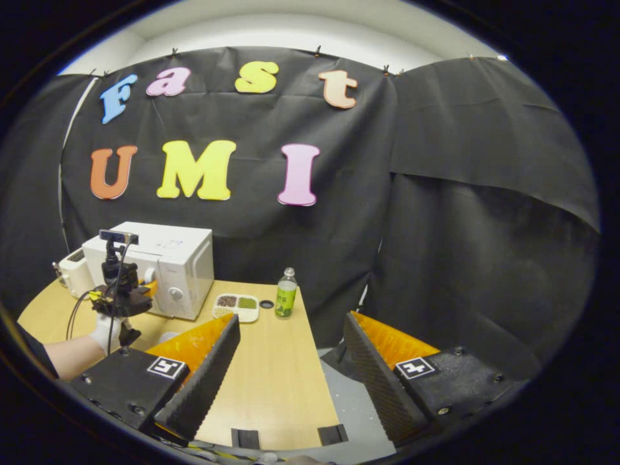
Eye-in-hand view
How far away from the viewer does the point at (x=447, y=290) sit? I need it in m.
0.549 m

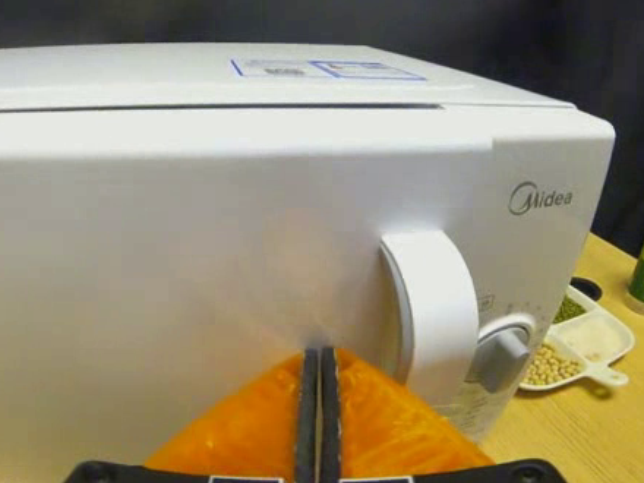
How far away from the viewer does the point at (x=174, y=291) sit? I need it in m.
0.123 m

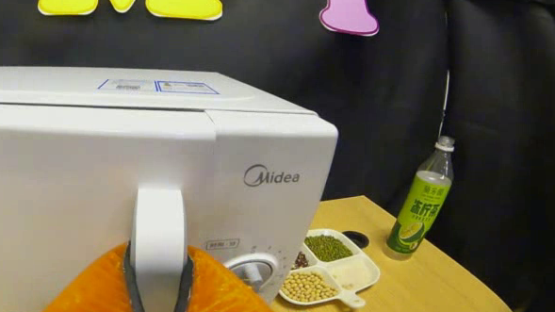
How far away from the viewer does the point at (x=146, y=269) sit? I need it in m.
0.105 m

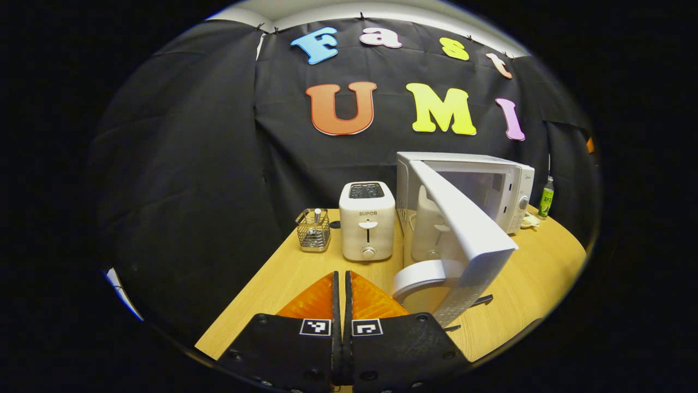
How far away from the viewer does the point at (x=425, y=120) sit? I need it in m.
0.633 m

